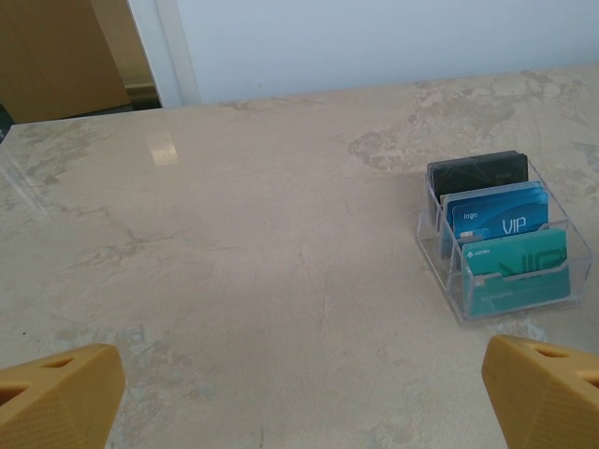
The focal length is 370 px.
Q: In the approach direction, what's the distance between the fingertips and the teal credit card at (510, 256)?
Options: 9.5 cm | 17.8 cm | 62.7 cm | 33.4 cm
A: 17.8 cm
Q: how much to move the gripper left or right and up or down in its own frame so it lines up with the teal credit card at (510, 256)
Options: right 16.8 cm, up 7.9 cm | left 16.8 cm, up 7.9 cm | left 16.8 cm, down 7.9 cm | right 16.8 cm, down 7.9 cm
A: right 16.8 cm, down 7.9 cm
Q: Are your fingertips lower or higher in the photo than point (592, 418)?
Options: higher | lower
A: higher
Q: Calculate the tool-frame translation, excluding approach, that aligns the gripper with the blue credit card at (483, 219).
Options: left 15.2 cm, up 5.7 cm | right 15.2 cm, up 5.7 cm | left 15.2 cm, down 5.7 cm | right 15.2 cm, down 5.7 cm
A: right 15.2 cm, down 5.7 cm
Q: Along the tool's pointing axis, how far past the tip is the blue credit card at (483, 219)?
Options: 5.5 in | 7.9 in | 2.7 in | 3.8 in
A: 7.9 in
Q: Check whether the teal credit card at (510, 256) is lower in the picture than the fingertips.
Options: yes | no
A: no
